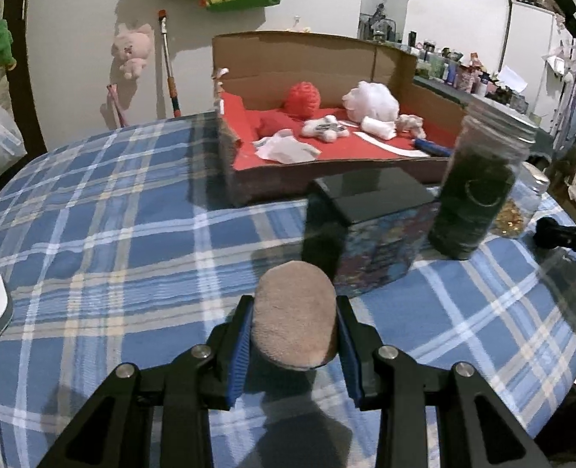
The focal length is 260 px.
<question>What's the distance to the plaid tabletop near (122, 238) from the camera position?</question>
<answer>17.9 centimeters.</answer>
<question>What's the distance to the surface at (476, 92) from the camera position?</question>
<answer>102.1 centimeters.</answer>
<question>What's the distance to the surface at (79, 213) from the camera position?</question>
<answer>19.8 centimeters.</answer>
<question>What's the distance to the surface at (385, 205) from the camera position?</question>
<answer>12.1 centimeters.</answer>
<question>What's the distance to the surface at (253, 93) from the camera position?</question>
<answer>37.8 centimeters.</answer>
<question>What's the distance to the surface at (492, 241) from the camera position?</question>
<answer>20.3 centimeters.</answer>
